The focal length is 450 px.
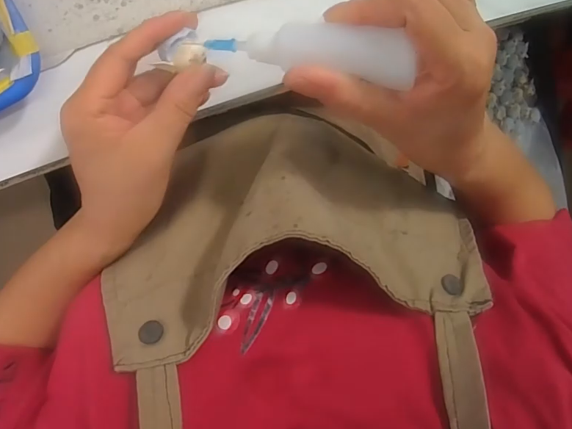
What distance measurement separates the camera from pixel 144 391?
0.650 ft

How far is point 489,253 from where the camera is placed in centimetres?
27.8

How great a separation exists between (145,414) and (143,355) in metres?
0.03

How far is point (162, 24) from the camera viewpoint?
214 mm

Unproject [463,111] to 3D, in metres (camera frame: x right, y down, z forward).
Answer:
(0.083, -0.043, 0.189)

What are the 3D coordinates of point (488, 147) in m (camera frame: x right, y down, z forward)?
(0.123, -0.035, 0.246)

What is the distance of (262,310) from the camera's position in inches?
9.42

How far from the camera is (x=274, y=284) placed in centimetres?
24.5

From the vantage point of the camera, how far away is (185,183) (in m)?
0.27

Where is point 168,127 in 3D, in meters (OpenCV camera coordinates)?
(-0.060, -0.045, 0.224)

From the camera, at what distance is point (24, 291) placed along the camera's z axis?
27.7cm

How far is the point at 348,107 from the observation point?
193mm

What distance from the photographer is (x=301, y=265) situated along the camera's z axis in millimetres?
250
